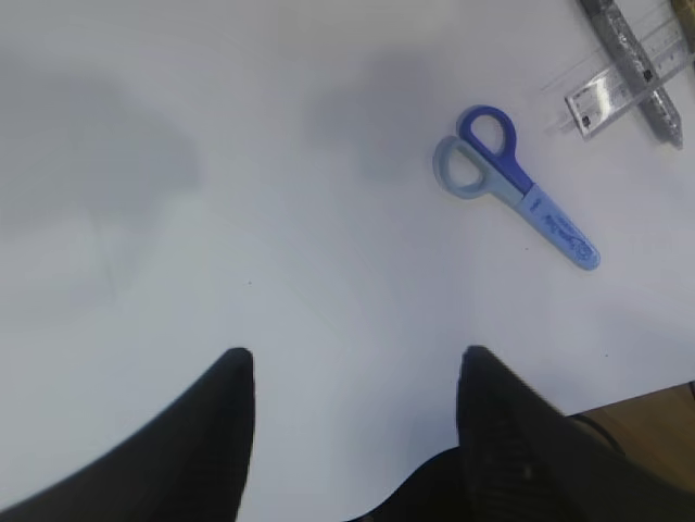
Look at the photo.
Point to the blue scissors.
[516, 185]
